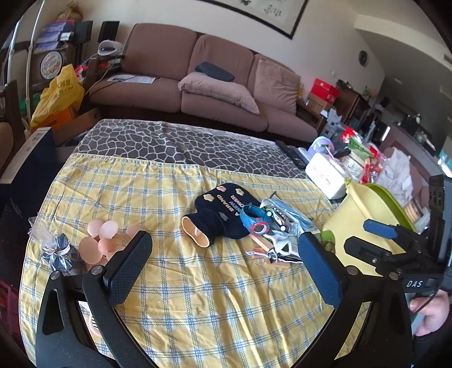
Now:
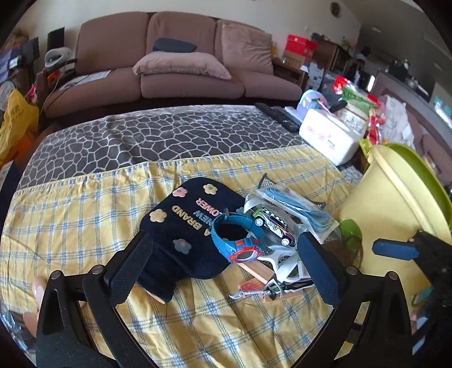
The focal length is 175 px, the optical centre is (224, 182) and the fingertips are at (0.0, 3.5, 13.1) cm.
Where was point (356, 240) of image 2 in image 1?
[331, 244]
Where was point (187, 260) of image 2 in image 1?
[225, 224]
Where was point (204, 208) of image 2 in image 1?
[235, 201]
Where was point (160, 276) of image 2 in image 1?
[210, 227]
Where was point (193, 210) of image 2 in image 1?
[229, 200]
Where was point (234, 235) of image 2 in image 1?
[254, 216]
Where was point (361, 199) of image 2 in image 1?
[338, 218]
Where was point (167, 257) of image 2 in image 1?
[216, 218]
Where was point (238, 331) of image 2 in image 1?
[247, 276]
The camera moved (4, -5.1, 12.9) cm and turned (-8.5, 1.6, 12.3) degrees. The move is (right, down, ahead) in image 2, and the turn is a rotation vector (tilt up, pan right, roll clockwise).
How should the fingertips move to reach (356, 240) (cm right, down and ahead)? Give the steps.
Same point in image 1: (331, 244)
Lens distortion: too large to triangulate
Estimated depth ≈ 19.4 cm
Right of the camera ≈ 19.5 cm
Down from the camera ≈ 8.6 cm
Offset = (right, down, depth) - fingertips = (19.5, 8.6, 19.4) - (0.0, 3.5, 13.1) = (19.5, 5.1, 6.3) cm
Between the fingers? no
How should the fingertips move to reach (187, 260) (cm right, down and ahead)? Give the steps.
Same point in image 1: (225, 224)
Lens distortion: too large to triangulate
Estimated depth ≈ 15.6 cm
Right of the camera ≈ -3.6 cm
Down from the camera ≈ 7.6 cm
Offset = (right, down, depth) - fingertips = (-3.6, 7.6, 15.6) - (0.0, 3.5, 13.1) = (-3.6, 4.1, 2.5) cm
Between the fingers? no
